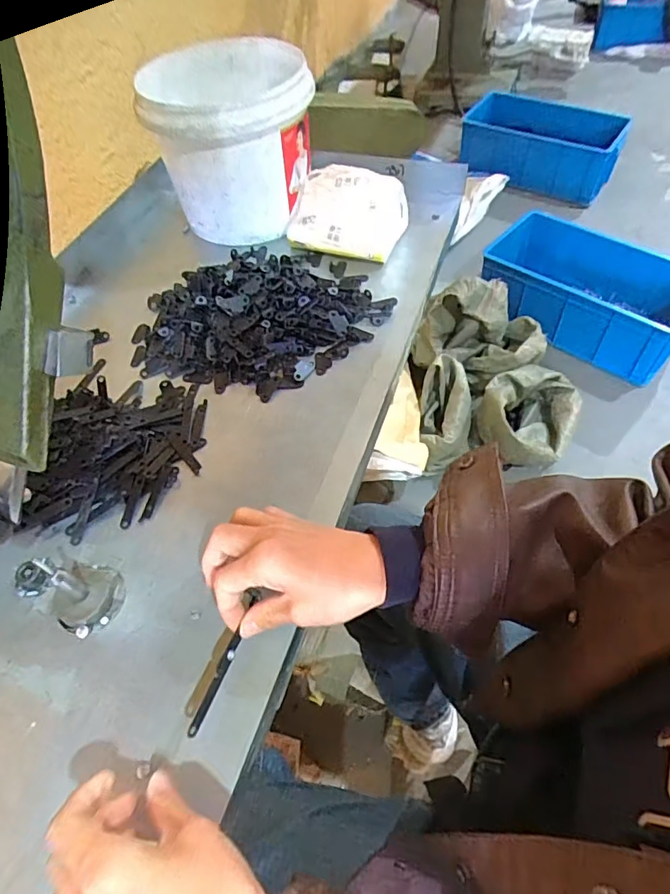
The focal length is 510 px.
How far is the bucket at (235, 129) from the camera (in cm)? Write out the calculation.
Edges: (227, 39), (227, 247)
Real size ≈ 24.4 cm
Apparent size = 247 − 39 = 208 px
Distance = focal length × real size ÷ apparent size = 510 × 24.4 ÷ 208 = 59.8 cm
